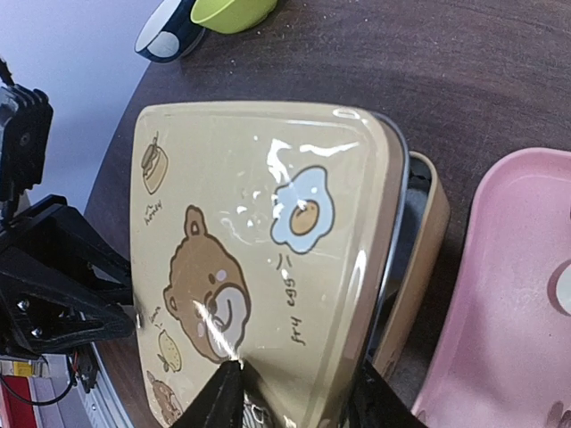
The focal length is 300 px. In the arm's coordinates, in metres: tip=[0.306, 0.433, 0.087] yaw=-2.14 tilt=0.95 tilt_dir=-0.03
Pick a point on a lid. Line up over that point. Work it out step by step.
Lid: pixel (259, 232)
Spot straight below the gripper: (294, 374)
Error right in the picture ~ 0.009 m, after correcting for the viewing angle (in raw pixels, the point is left of the landing spot)
Error up in the picture ~ 0.042 m
Picture right, in the arm's axes = (cos(yaw), sin(yaw)) = (cos(-2.14), sin(-2.14)) = (-0.539, -0.842)
Picture up, in the arm's axes = (-sin(yaw), cos(yaw)) = (0.842, -0.539)
Move = error right * picture right + error up * picture up = 0.009 * (-0.539, -0.842) + 0.042 * (0.842, -0.539) = (0.031, -0.030) m
Target = tip + move = (0.306, 0.433) + (0.031, -0.030) = (0.337, 0.403) m
Distance to move = sqrt(0.031**2 + (-0.030)**2) = 0.043 m
Already lined up (within 0.02 m)? 0.043 >= 0.02, so no
